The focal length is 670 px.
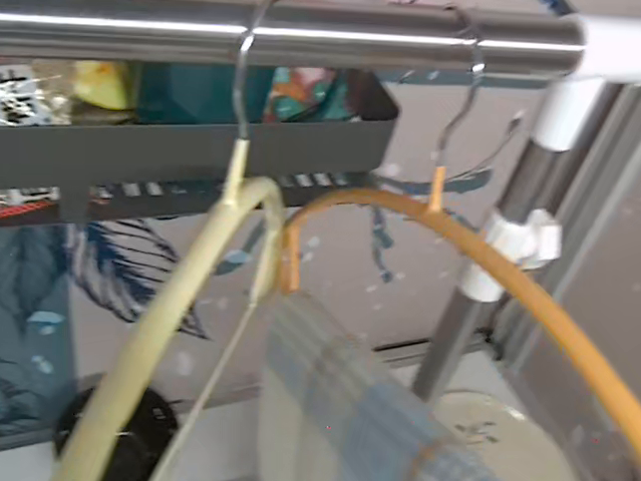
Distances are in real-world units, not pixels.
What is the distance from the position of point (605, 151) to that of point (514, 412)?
31.0 cm

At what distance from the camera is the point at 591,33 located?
0.294 meters

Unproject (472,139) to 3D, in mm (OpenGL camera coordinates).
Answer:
(165, 102, -734)

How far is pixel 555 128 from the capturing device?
1.055 ft

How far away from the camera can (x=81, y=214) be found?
36.4 centimetres

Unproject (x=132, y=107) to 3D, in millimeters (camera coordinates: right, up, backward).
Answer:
(-106, 69, -381)

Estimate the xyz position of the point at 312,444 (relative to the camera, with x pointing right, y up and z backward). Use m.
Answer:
(-0.005, -0.113, -0.390)

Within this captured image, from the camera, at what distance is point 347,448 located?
1.181 feet

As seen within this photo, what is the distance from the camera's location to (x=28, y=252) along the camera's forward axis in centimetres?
59.9

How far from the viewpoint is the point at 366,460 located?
0.347m

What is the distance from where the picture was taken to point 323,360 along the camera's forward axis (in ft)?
1.310

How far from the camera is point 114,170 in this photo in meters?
0.355

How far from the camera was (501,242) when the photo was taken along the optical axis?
36.0 centimetres

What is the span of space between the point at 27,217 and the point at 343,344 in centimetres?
18.8
